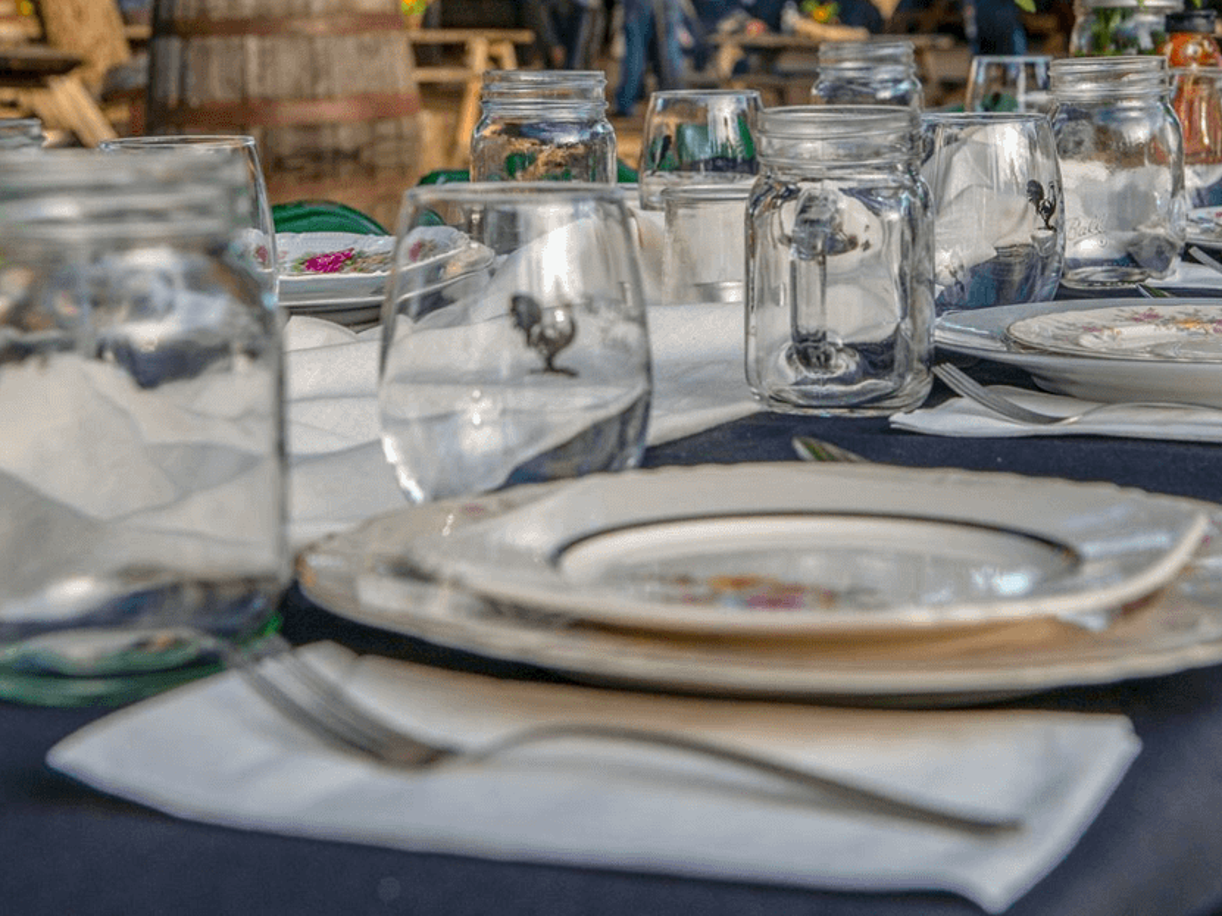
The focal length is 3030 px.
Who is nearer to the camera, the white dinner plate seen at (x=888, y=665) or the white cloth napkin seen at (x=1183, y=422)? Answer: white dinner plate
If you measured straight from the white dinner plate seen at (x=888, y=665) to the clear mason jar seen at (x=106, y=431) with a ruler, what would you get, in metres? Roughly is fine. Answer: 0.20
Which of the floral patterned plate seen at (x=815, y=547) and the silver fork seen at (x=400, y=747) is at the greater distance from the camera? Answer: floral patterned plate
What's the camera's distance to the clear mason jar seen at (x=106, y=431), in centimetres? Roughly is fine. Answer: 73
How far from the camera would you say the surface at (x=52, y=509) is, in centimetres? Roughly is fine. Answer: 74
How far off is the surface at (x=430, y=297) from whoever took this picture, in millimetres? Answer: 867
